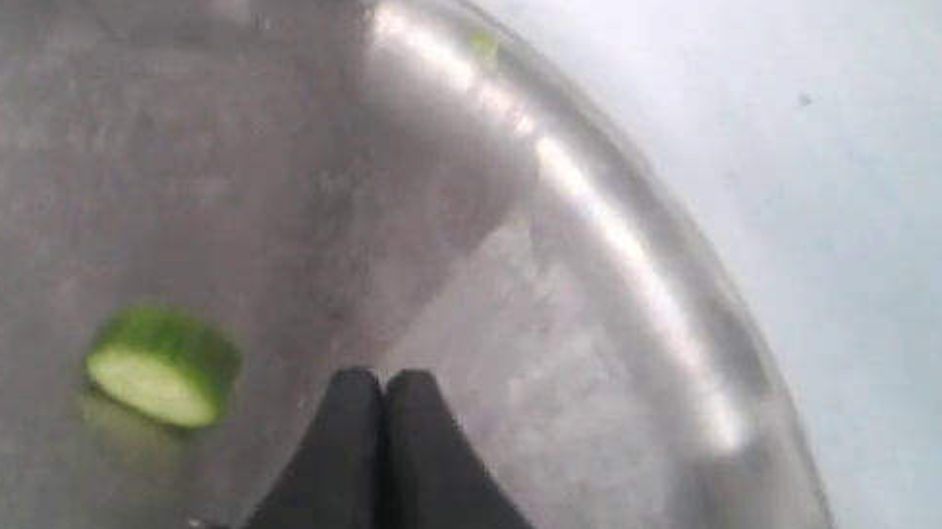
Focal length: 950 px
Input: need width of the vegetable at column 157, row 360
A: 0.3 inches
B: 0.5 inches
C: 1.0 inches
Output: C: 1.0 inches
